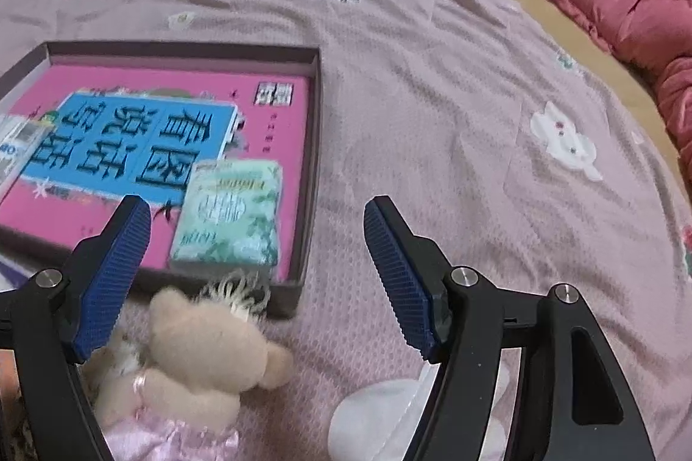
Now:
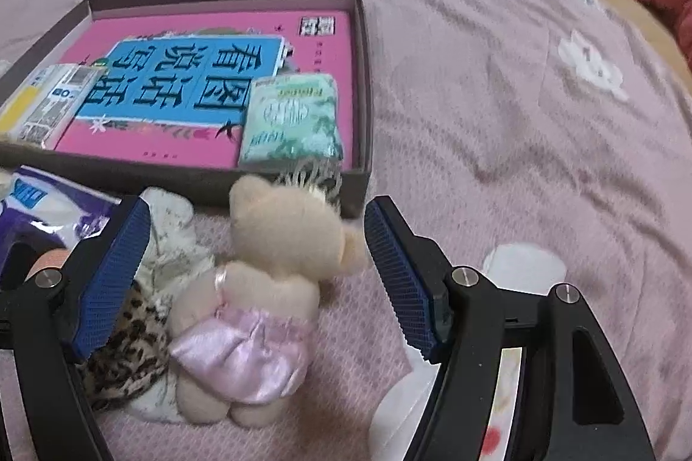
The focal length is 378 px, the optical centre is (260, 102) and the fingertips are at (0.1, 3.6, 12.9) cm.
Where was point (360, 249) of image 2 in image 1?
[283, 363]
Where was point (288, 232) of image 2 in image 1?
[205, 351]
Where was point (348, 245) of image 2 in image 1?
[271, 361]
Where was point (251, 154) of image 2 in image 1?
[180, 254]
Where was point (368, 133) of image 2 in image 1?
[308, 235]
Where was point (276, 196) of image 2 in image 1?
[194, 315]
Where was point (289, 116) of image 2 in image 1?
[225, 213]
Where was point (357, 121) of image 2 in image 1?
[300, 217]
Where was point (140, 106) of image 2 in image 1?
[83, 173]
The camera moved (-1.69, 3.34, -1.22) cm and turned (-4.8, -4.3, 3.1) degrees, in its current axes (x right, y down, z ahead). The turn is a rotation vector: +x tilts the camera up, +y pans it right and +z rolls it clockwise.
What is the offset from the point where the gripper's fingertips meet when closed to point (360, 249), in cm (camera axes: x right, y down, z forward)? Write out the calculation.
Same point in image 1: (283, 363)
Lens distortion: too large to triangulate
Depth ≈ 14.8 cm
Right of the camera ≈ 4.3 cm
Down from the camera ≈ 6.3 cm
Offset = (right, down, depth) - fingertips = (4.3, 6.3, 14.8) - (0.1, 3.6, 12.9) = (4.2, 2.7, 1.9) cm
Between the fingers? no
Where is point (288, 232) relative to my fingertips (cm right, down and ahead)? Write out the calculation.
Same point in image 1: (205, 351)
Lens distortion: too large to triangulate
Depth ≈ 13.5 cm
Right of the camera ≈ 1.0 cm
Down from the camera ≈ 4.8 cm
Offset = (right, down, depth) - fingertips = (1.0, 4.8, 13.5) - (0.1, 3.6, 12.9) = (0.9, 1.2, 0.6) cm
Between the fingers? maybe
